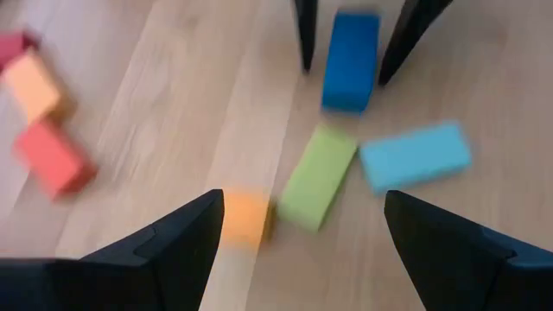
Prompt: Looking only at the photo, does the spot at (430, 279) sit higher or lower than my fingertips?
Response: Lower

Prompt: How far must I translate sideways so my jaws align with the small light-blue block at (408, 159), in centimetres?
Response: 6.7 cm to the right

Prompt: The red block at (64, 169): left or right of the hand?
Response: Left

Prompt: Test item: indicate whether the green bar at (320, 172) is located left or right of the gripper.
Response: Right

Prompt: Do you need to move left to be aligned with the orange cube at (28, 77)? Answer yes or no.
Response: Yes

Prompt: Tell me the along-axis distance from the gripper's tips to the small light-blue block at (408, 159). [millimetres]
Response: 61 mm

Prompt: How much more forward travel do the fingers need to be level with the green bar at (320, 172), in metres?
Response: 0.062 m

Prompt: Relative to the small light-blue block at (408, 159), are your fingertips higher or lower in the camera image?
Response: Lower

